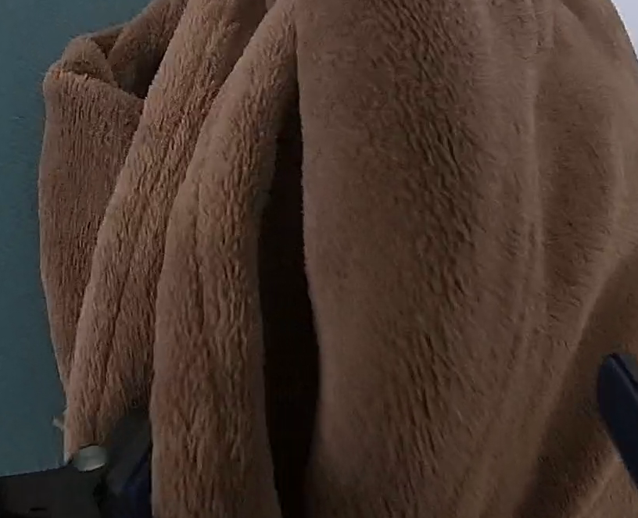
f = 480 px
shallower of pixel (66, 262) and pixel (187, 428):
pixel (187, 428)
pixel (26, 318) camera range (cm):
15
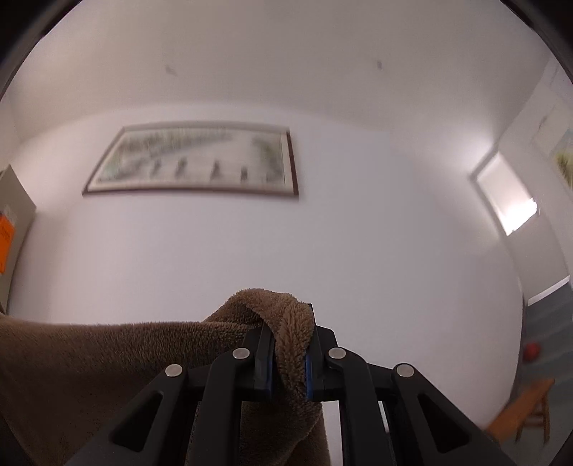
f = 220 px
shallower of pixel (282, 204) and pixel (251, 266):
pixel (251, 266)
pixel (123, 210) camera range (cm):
75
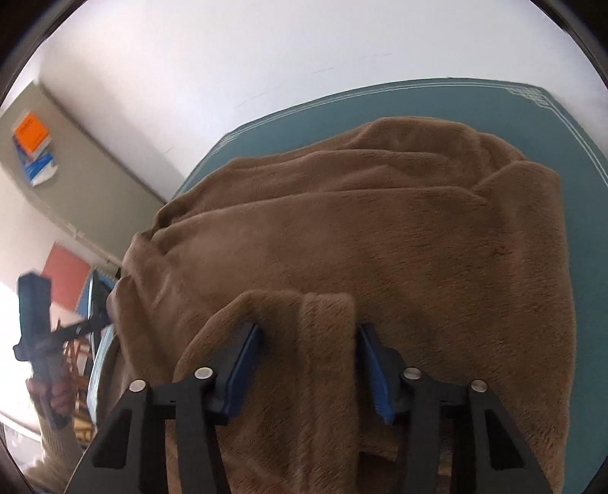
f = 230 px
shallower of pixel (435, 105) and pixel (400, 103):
pixel (435, 105)
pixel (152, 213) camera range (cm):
103
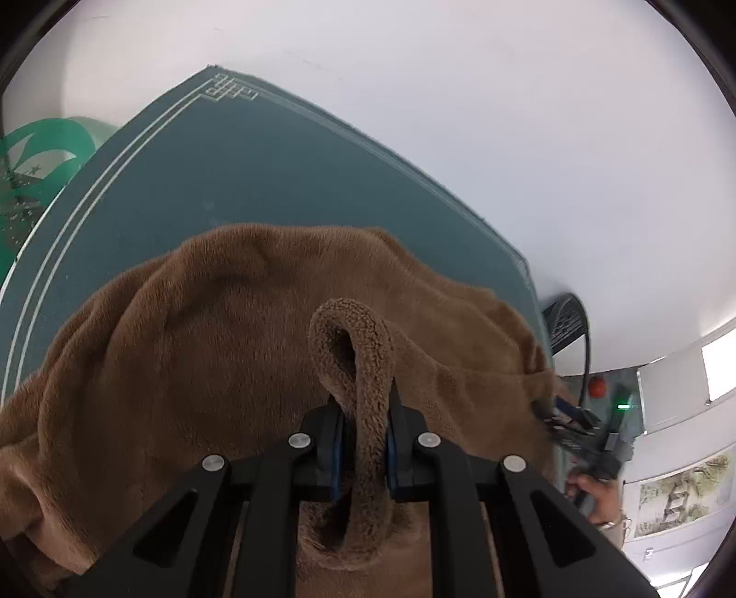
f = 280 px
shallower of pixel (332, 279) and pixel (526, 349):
pixel (332, 279)
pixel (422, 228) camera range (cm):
37
